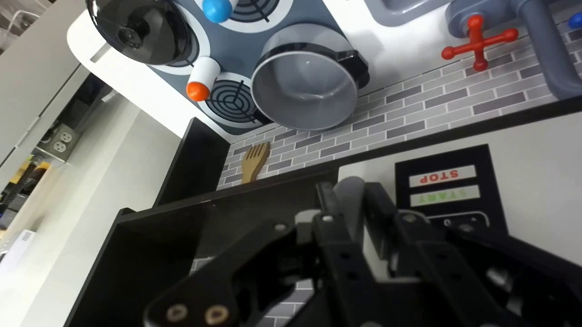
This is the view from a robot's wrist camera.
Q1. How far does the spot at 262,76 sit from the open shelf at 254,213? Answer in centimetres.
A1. Approx. 17.4 cm.

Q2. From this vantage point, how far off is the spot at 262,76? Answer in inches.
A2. Approx. 15.9 in.

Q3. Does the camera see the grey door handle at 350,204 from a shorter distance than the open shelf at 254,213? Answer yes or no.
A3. Yes.

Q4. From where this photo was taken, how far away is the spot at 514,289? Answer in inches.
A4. Approx. 4.2 in.

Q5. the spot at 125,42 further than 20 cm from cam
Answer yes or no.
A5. Yes.

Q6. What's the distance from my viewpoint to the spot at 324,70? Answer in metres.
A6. Approx. 0.423 m.

